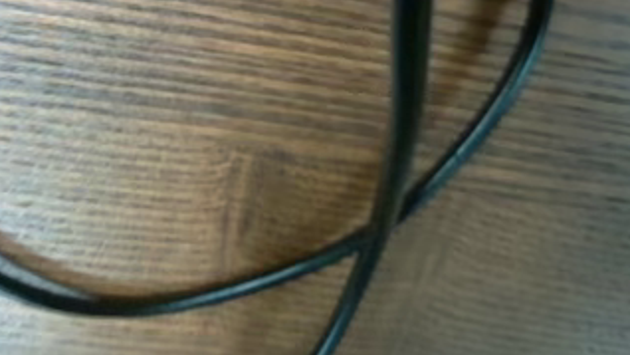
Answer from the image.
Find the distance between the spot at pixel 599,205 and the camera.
Approximately 4.5 inches.
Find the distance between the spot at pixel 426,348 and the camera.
Approximately 5.0 inches.
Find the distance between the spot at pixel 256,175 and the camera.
Approximately 4.2 inches.
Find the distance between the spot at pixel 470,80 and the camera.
Approximately 4.1 inches.
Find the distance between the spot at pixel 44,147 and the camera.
Approximately 4.1 inches.
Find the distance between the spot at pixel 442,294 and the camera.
Approximately 4.8 inches.
